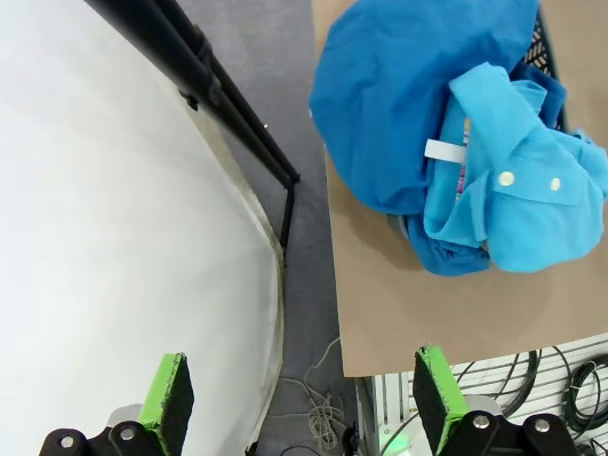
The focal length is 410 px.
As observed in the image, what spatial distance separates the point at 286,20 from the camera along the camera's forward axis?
55.68 inches

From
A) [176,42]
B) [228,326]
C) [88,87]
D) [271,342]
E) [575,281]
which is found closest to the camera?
[176,42]

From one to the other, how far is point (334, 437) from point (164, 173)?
1.141 meters

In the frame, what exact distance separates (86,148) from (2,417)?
0.397 metres

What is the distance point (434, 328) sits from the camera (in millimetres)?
545

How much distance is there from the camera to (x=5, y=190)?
1.102 ft

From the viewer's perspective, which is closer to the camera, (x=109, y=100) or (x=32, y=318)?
(x=32, y=318)

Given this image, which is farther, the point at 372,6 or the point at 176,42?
the point at 372,6

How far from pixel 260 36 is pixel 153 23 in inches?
53.74

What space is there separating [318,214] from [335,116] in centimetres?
103.6

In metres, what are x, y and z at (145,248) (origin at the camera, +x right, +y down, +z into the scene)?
(-0.226, 0.028, 0.564)

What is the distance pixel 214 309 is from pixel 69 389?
0.450 metres

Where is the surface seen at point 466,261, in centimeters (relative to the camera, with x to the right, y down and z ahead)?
(16.7, 3.3, 40.3)

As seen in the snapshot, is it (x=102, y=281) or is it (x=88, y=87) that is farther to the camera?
(x=88, y=87)

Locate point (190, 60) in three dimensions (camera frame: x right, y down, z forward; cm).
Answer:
(-7.8, -11.4, 26.1)

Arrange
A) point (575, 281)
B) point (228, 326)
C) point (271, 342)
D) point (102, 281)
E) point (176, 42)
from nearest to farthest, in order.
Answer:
1. point (176, 42)
2. point (102, 281)
3. point (575, 281)
4. point (228, 326)
5. point (271, 342)

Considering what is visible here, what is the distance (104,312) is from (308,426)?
1.215 m

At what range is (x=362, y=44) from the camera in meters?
0.355

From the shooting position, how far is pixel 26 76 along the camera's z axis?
1.474 feet

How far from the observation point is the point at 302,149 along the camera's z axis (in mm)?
1427

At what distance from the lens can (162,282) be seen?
58.0 cm

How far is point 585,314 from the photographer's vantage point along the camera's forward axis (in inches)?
21.17

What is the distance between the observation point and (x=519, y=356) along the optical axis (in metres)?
0.683
